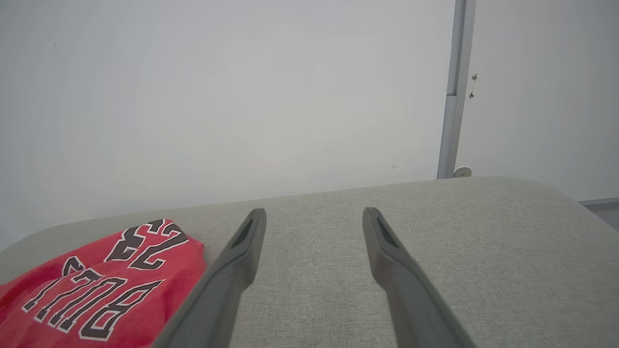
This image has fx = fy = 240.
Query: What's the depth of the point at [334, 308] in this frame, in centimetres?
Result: Maybe 24.0 cm.
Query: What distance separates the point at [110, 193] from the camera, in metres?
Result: Somewhere near 0.641 m.
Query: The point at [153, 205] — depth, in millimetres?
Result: Close to 654 mm.
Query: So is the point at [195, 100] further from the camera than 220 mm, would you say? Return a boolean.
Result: True
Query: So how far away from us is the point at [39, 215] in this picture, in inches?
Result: It's roughly 27.0 in from the lens.
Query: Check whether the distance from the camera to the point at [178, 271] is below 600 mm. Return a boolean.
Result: True
